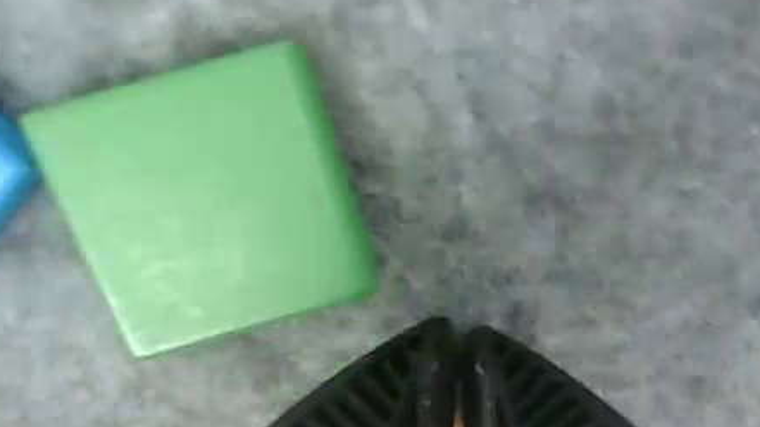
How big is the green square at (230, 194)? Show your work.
Actual size ≈ 3.7 cm
Edges: (75, 238), (343, 162)
Apparent size = sqrt((343 - 75)^2 + (238 - 162)^2) = 279 px
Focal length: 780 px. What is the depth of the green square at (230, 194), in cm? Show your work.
Depth = focal length * actual size / apparent size = 780 * 3.7 / 279 = 10.3 cm
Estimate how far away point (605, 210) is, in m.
0.117
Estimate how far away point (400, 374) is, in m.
0.111
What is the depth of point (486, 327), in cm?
12.0
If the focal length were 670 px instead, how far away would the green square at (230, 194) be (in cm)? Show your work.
Depth = focal length * actual size / apparent size = 670 * 3.7 / 279 = 8.9 cm
